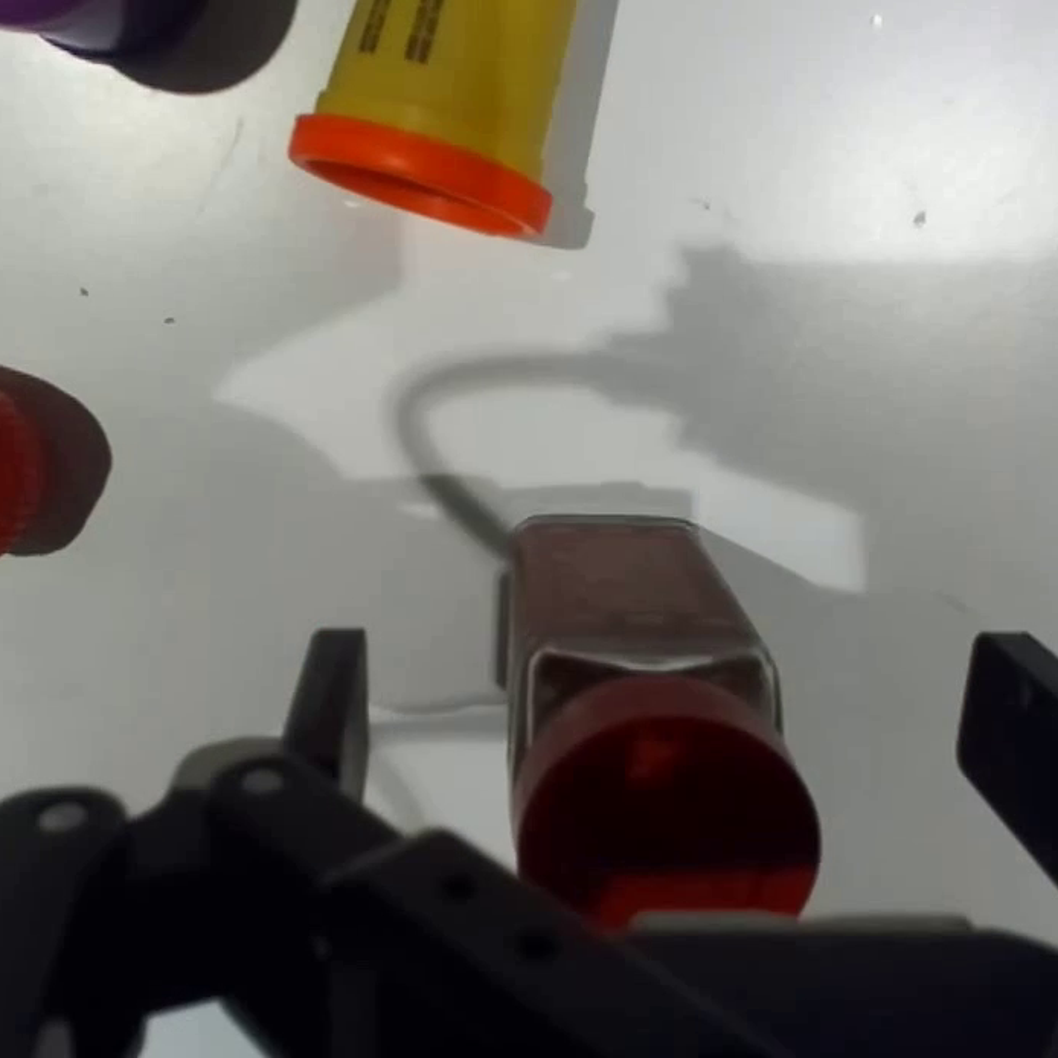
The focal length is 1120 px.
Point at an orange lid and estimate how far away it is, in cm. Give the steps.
Position in the image: (424, 176)
Endpoints: (293, 135), (547, 213)
Size in the image = √((547 - 293)² + (213 - 135)²) = 266 px
True size ≈ 4.8 cm
Depth = focal length · true size / size in the image = 1120 · 4.8 / 266 = 20.2 cm
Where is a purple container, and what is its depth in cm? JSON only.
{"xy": [105, 8], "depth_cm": 19.2}
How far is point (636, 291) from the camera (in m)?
0.246
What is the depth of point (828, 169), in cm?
23.8
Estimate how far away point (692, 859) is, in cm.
16.2
